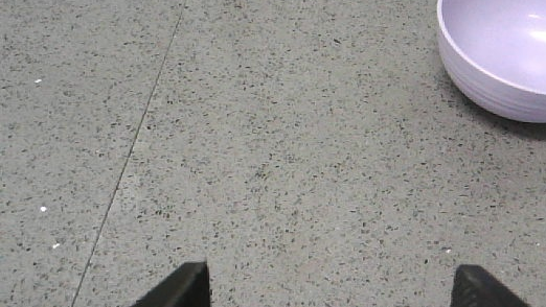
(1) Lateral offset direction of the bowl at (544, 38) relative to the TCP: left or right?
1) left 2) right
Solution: 2) right
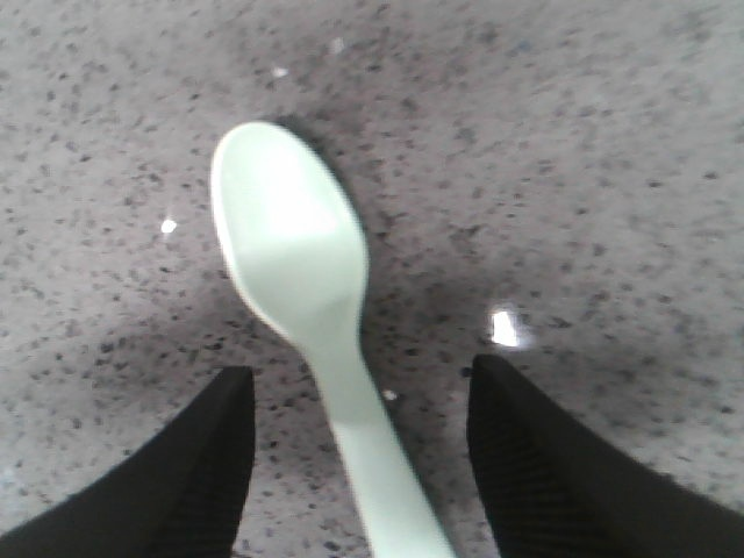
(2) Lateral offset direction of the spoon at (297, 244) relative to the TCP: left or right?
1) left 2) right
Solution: 1) left
